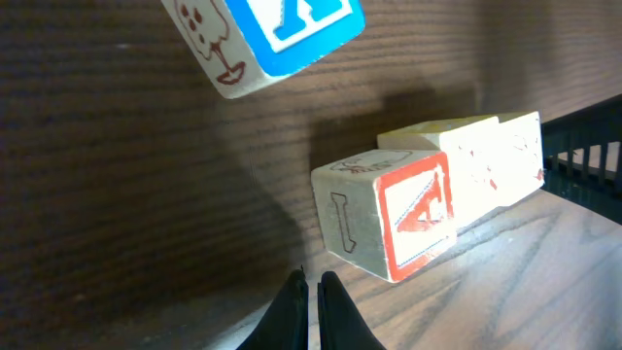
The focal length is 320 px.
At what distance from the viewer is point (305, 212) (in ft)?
0.337

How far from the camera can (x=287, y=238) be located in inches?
3.93

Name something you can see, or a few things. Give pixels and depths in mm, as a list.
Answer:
- plane drawing [501,157]: 108 mm

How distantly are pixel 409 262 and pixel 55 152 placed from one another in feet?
0.291

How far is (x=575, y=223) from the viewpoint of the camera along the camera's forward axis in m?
0.226

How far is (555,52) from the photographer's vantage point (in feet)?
0.626

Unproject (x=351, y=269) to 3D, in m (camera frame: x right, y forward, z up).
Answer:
(0.014, 0.115, -0.034)

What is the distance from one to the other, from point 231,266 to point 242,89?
1.97 inches

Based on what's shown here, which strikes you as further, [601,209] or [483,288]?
[483,288]

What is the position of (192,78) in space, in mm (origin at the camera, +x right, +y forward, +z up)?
(-31, 81, 25)

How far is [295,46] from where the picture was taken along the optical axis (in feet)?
0.205

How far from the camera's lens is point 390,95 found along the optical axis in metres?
0.119

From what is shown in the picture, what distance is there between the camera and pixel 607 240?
0.873 ft

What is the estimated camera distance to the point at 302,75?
3.89 inches

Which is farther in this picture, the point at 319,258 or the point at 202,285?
the point at 319,258

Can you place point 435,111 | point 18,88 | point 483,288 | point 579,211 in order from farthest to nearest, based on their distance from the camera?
1. point 579,211
2. point 483,288
3. point 435,111
4. point 18,88

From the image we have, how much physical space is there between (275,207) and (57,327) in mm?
58
